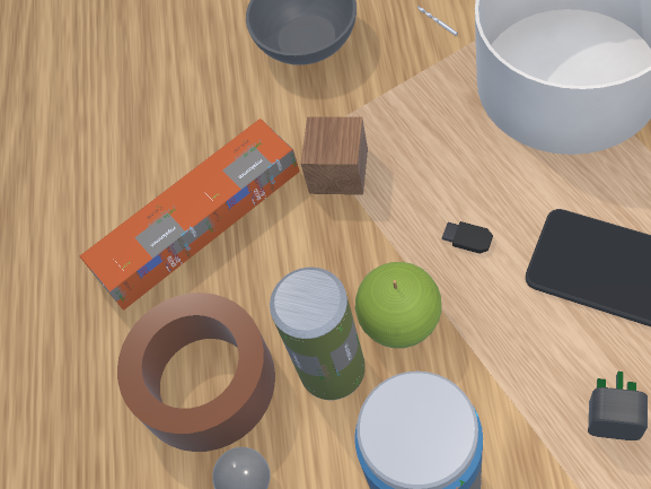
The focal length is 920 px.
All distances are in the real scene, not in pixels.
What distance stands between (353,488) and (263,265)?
20.7 cm

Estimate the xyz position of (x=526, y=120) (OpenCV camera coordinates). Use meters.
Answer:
(0.170, -0.105, 0.781)

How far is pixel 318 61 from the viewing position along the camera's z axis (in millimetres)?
869

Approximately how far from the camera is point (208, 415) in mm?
684

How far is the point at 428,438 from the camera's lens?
546 millimetres

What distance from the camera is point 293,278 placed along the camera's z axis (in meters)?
0.631

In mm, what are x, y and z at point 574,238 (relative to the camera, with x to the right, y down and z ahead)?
(204, -5, 755)

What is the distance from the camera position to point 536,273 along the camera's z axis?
74.5cm

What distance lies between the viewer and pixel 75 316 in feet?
2.604

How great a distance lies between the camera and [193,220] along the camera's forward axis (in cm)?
77.9

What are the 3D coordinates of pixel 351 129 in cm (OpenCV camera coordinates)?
(2.2, -9.8, 78.8)

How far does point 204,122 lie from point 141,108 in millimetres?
67

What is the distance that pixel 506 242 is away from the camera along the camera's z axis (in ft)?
2.531

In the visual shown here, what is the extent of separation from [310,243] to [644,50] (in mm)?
353

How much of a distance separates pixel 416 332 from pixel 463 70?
11.31 inches

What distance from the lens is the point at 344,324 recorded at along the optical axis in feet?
2.058
